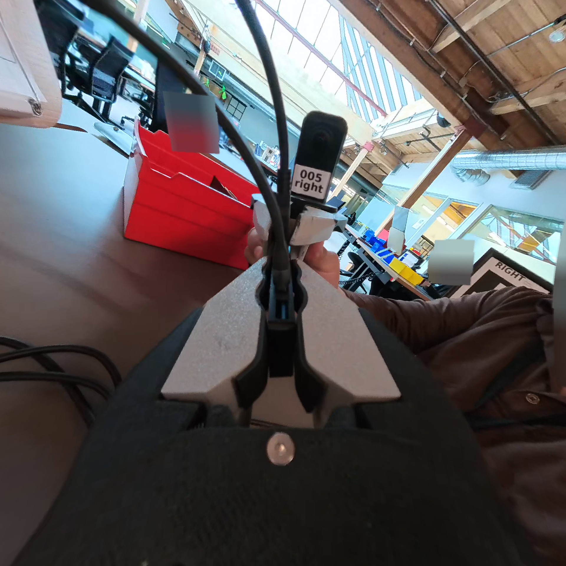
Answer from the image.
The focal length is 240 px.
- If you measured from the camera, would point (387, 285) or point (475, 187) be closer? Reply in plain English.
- In the comparison between point (387, 285) and point (475, 187), the closer to the camera is point (387, 285).
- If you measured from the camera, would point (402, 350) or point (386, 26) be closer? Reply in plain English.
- In the comparison between point (402, 350) and point (386, 26), the closer to the camera is point (402, 350).
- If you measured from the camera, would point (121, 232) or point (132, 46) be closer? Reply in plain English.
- In the comparison between point (121, 232) and point (132, 46), the closer to the camera is point (121, 232).
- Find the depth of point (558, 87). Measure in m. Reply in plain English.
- Point (558, 87) sits 2.64 meters from the camera.
